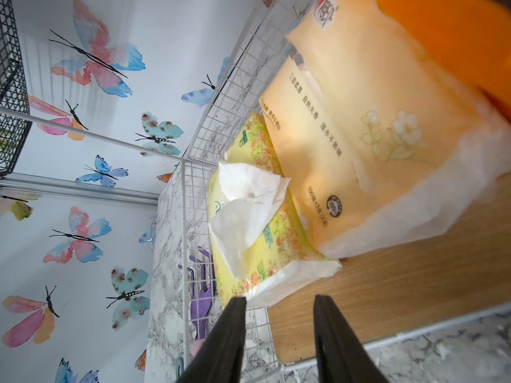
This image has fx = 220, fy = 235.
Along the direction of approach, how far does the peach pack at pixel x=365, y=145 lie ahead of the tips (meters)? 0.034 meters forward.
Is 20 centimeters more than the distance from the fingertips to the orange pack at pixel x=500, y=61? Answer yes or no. Yes.
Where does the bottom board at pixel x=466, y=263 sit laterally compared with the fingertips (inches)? Roughly 3.4 inches right for the bottom board at pixel x=466, y=263.
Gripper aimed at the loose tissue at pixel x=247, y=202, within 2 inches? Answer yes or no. Yes.
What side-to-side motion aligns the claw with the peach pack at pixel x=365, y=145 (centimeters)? Roughly 4.1 centimeters right for the peach pack at pixel x=365, y=145.
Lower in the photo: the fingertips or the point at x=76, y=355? The point at x=76, y=355 is lower in the photo.
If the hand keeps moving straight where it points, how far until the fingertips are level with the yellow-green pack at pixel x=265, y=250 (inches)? Still 1.5 inches.
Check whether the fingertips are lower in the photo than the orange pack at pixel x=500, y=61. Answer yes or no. Yes.
